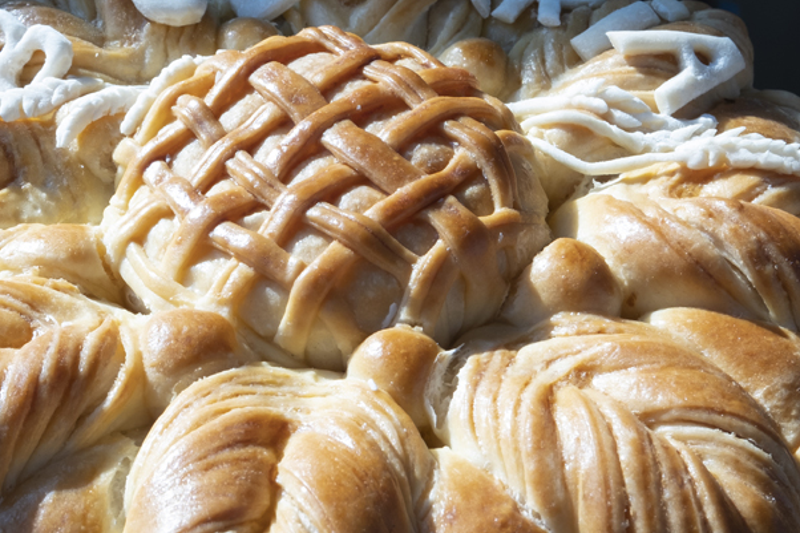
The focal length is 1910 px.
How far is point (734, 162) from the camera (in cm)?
75.7
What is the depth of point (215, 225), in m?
0.708
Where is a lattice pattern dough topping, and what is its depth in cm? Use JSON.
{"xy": [324, 196], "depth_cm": 70.4}
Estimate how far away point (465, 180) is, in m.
0.719
